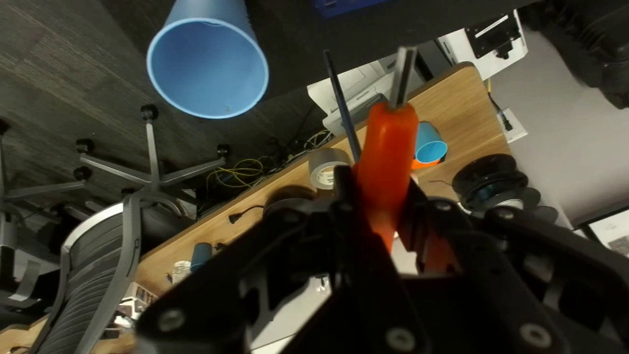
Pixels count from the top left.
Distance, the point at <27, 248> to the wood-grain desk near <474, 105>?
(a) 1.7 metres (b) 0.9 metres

a

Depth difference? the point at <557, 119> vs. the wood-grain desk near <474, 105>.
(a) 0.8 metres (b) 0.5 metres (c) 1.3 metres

b

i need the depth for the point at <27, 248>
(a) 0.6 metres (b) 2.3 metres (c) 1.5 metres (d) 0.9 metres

c

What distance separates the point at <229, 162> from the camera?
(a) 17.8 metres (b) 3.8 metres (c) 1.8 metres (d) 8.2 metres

c

